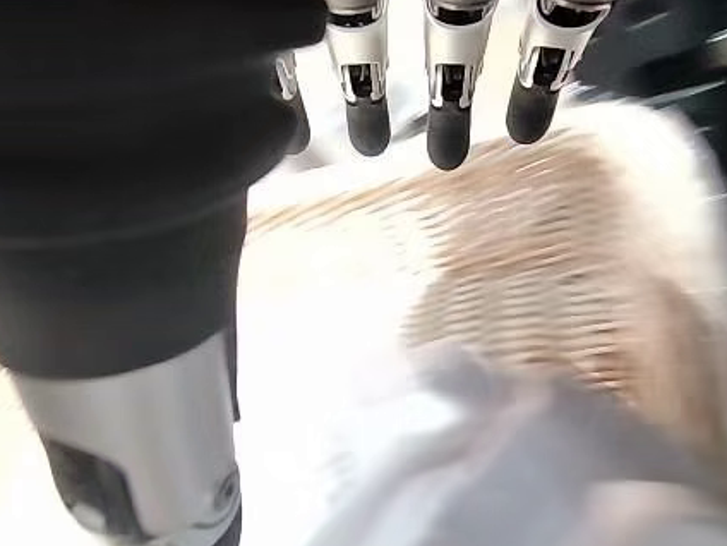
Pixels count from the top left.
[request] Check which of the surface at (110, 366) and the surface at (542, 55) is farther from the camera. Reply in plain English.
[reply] I think the surface at (542, 55).
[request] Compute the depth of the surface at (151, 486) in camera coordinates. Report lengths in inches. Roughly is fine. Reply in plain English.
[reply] Approximately 3 in.
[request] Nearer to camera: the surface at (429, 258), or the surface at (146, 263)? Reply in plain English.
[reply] The closer one is the surface at (146, 263).
